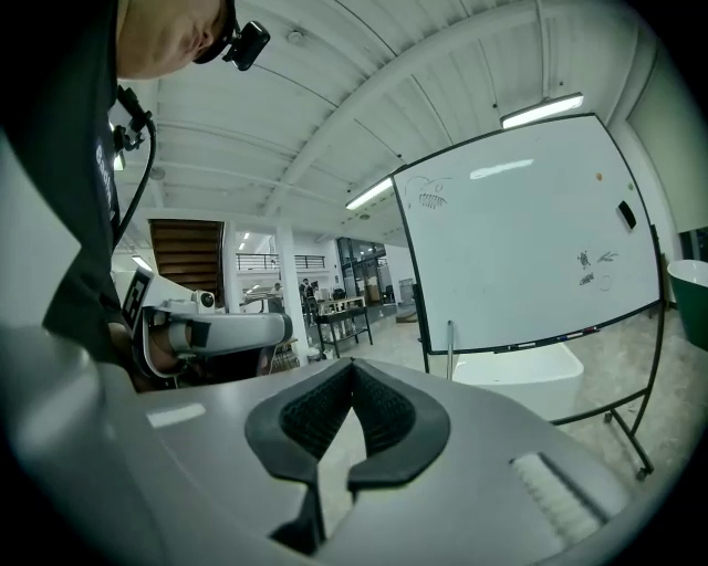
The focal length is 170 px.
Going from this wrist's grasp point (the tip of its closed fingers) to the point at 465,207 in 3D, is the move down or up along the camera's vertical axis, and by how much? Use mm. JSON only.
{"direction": "up", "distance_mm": 331}

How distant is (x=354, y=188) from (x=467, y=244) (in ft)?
8.119

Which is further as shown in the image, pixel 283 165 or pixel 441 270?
pixel 283 165

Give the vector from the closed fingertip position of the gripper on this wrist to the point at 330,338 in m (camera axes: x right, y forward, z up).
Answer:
(-0.445, 2.863, -1.112)

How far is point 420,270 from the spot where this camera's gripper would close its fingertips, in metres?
0.660

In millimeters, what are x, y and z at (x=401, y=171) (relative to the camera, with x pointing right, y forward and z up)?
(228, 729, 512)

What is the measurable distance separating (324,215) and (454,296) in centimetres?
320.6

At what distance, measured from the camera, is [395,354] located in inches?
105.44

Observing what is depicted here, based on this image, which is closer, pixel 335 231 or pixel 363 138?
pixel 363 138

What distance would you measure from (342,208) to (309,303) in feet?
9.773

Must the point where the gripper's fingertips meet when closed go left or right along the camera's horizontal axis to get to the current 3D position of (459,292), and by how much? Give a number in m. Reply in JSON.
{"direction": "right", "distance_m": 0.423}

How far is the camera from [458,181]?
58.1 cm

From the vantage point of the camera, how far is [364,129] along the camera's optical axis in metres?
1.498

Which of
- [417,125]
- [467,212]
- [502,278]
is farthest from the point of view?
[417,125]

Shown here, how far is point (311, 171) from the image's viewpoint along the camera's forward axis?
204.7 centimetres

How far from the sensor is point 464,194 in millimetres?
573

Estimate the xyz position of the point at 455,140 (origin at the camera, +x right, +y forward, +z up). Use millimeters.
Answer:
(1345, 1669, 1809)

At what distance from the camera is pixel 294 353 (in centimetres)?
260.6

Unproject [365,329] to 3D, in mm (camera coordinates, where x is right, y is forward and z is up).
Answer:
(231, 3415, -1136)

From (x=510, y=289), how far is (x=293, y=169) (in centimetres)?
228.6

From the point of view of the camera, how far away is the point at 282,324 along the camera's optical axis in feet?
0.389

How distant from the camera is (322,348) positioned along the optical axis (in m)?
2.959

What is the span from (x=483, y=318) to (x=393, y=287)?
517.3cm

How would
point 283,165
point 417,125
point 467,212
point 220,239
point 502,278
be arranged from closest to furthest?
point 502,278, point 467,212, point 417,125, point 283,165, point 220,239

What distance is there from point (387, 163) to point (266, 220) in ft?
7.086

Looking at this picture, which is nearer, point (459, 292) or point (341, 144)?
point (459, 292)

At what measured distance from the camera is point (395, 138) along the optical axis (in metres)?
1.662
